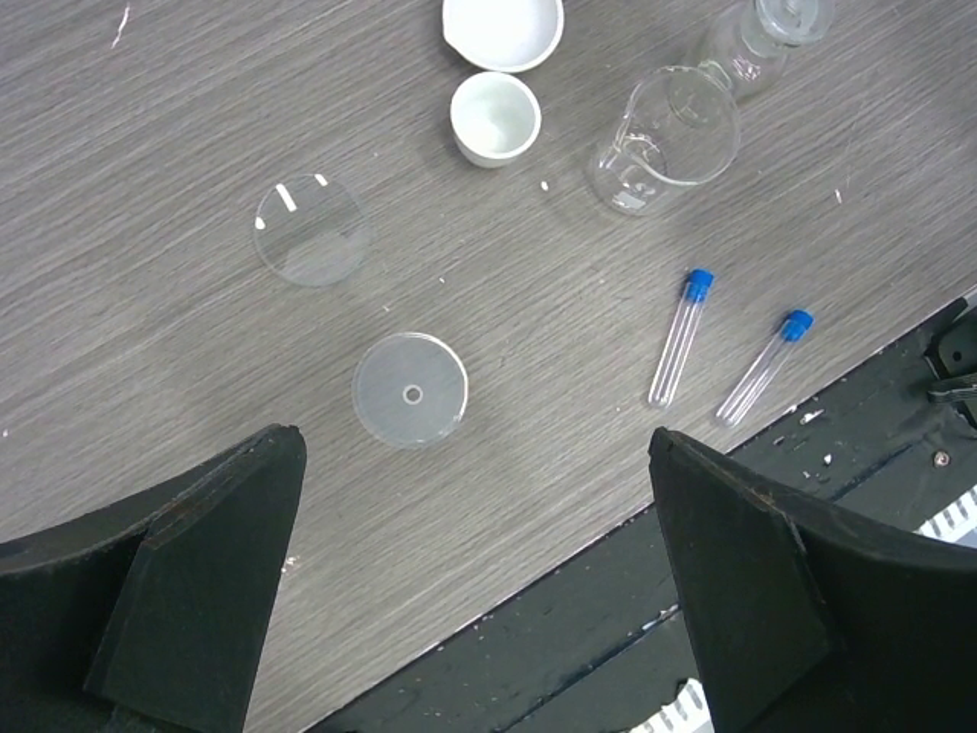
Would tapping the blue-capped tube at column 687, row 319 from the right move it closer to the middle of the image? yes
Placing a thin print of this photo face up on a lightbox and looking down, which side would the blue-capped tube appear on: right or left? right
